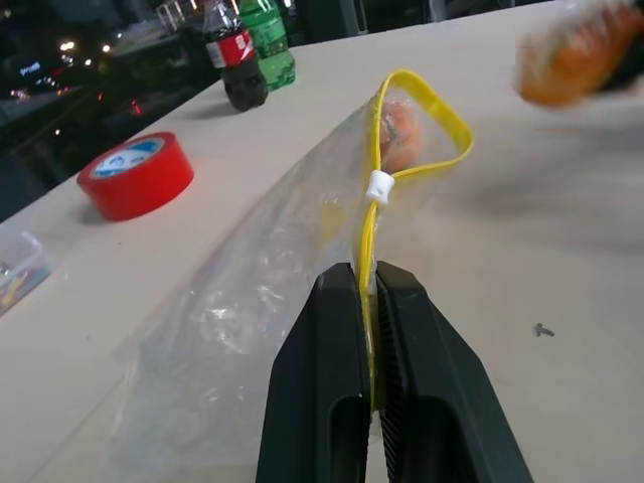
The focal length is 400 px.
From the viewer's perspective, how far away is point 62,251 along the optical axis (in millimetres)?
373

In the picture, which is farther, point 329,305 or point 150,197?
point 150,197

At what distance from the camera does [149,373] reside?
21.2 centimetres

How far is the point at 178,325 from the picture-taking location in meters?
0.23

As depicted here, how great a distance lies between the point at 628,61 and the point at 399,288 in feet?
0.69

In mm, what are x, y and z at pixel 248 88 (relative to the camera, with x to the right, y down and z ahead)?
(-101, -214, 526)

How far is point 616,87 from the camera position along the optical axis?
20.8 centimetres

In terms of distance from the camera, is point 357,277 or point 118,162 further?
point 118,162

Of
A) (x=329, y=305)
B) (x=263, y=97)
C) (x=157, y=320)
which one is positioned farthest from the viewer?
(x=263, y=97)

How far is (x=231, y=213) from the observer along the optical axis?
13.37 inches

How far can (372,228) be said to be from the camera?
3.61 inches

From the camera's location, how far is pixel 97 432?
0.636ft

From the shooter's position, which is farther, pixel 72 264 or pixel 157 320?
pixel 72 264

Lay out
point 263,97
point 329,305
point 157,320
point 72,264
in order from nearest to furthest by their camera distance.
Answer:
point 329,305 < point 157,320 < point 72,264 < point 263,97

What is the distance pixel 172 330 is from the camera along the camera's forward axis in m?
0.23

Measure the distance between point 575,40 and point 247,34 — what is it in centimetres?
41.1

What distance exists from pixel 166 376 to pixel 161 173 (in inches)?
9.53

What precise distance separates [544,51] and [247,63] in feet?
1.29

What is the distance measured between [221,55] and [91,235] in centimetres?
27.4

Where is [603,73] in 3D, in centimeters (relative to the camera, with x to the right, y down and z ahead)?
(14.3, -9.0, 20.1)

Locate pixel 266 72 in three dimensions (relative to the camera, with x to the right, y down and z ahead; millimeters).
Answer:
(-82, -251, 563)

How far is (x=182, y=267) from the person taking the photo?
292 mm

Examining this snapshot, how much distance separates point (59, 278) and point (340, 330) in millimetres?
351
